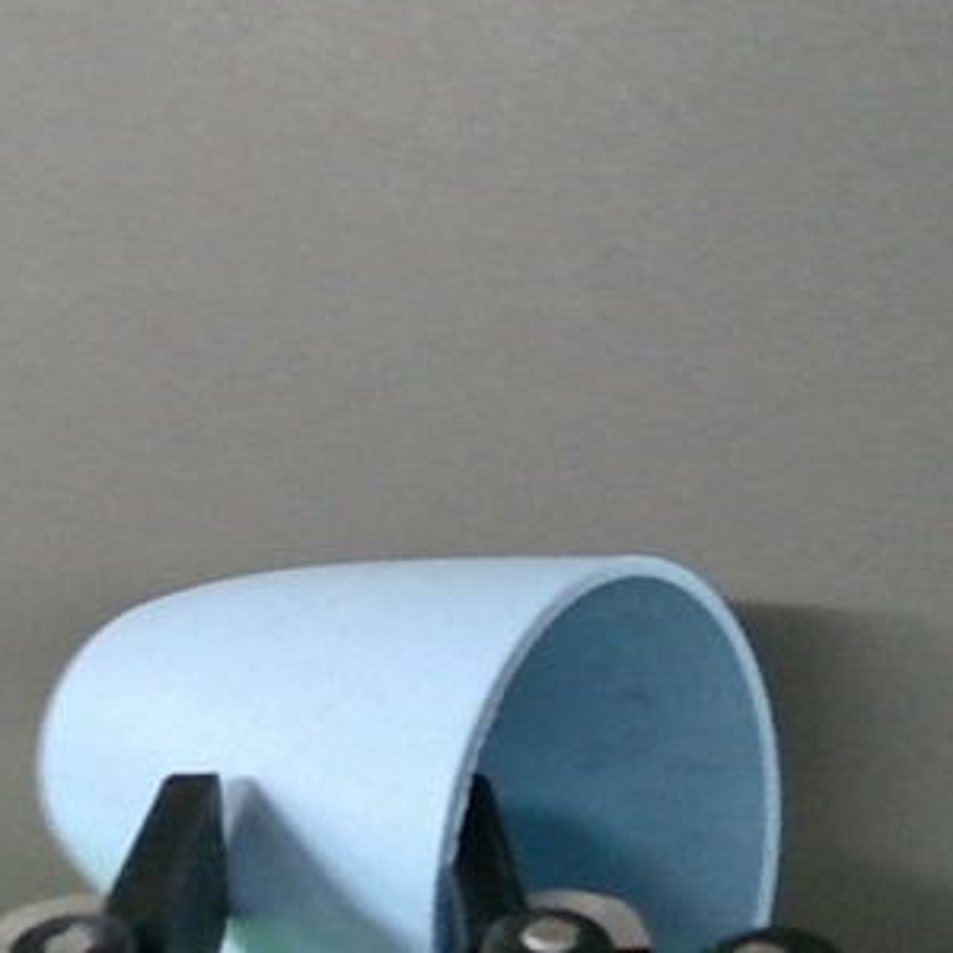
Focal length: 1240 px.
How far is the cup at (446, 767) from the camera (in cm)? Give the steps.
Actual span ≈ 7.7 cm
Endpoints: (230, 888), (726, 613)
Apparent span = √((726 - 230)² + (888 - 613)²) = 567 px
Depth = focal length · actual span / apparent span = 1240 · 7.7 / 567 = 16.8 cm
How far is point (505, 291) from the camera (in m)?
0.220
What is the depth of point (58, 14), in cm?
26.3
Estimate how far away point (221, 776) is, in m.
0.163
